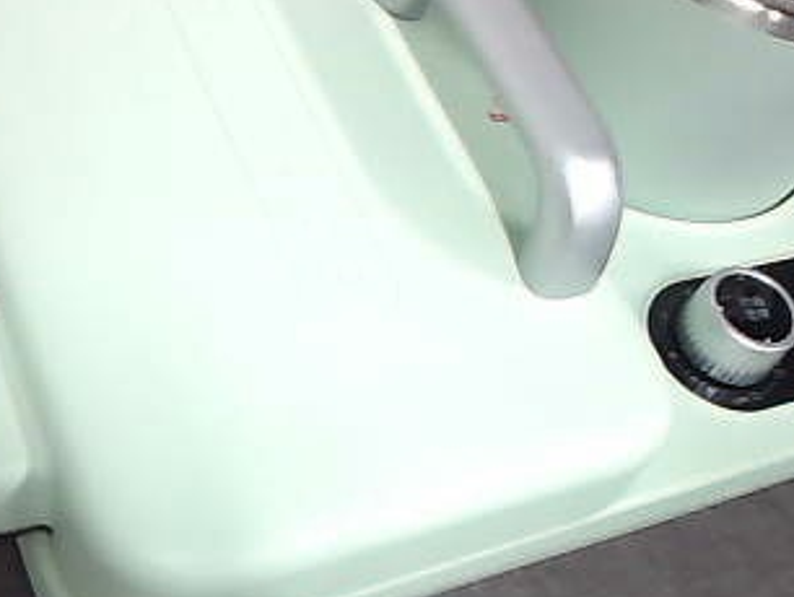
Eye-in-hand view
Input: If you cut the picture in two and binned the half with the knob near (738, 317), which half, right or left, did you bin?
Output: right
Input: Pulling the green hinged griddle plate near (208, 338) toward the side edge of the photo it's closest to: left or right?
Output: left
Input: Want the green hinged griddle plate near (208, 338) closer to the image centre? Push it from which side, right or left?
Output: left
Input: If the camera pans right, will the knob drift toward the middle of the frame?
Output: yes
